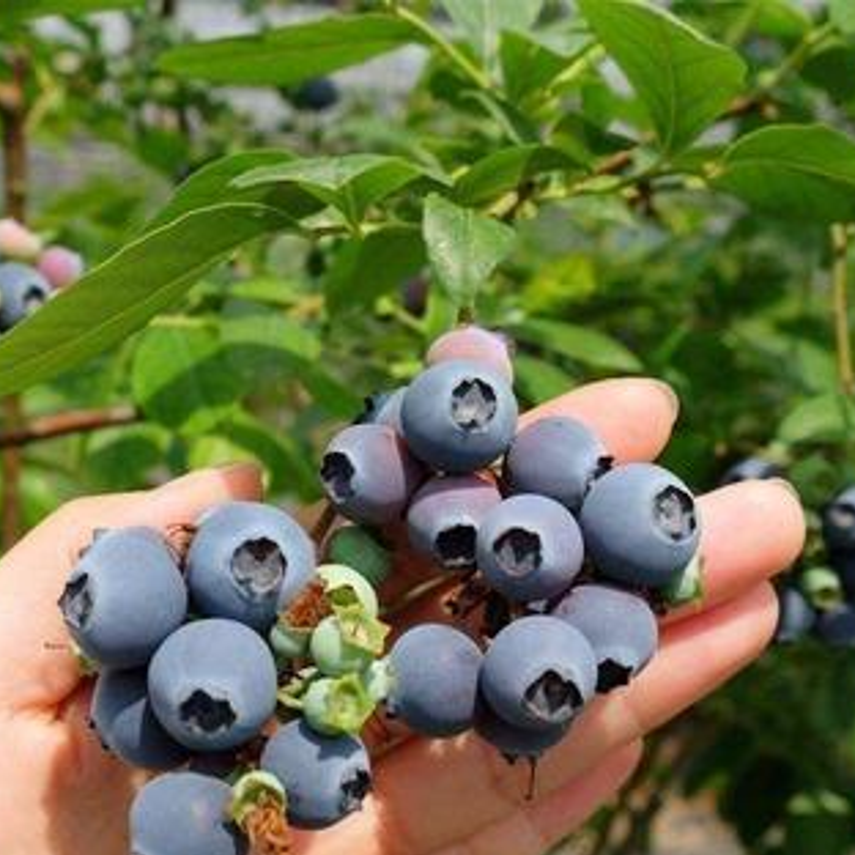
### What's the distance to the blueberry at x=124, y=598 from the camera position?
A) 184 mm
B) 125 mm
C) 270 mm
C) 270 mm

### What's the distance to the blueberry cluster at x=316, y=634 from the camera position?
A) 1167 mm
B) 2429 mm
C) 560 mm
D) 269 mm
D) 269 mm

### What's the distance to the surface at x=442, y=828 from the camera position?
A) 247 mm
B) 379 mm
B) 379 mm

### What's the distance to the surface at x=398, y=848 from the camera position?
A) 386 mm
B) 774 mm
A) 386 mm

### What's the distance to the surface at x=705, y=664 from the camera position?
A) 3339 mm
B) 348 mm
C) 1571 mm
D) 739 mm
B) 348 mm

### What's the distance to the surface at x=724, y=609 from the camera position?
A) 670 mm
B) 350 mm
B) 350 mm

